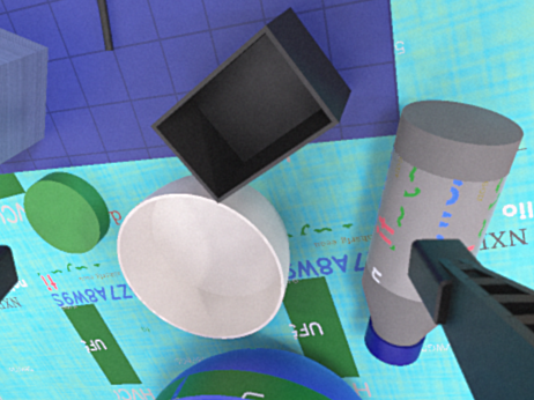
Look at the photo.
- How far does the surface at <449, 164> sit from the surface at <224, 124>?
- Approx. 114 millimetres.
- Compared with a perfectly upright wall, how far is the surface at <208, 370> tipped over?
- Approx. 12 degrees.
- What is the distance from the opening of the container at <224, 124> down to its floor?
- Approx. 40 millimetres.
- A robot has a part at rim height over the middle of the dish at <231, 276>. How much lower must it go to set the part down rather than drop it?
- Approx. 31 millimetres.
